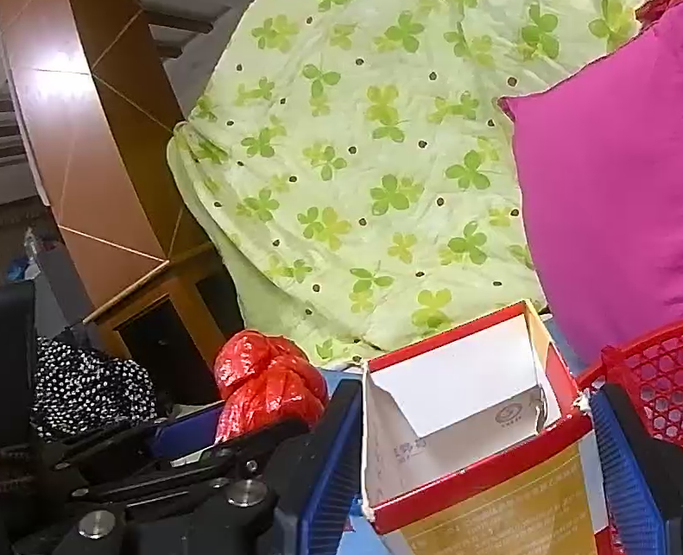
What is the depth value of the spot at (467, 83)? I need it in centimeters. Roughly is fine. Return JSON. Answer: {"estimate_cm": 112}
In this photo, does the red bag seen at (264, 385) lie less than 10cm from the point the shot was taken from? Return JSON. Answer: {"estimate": false}
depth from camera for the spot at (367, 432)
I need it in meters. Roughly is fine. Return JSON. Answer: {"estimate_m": 0.11}
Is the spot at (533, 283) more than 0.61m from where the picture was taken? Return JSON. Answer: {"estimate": true}
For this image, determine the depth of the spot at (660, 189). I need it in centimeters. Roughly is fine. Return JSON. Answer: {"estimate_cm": 37}
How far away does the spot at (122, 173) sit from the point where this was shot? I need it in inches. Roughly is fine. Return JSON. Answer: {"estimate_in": 53}
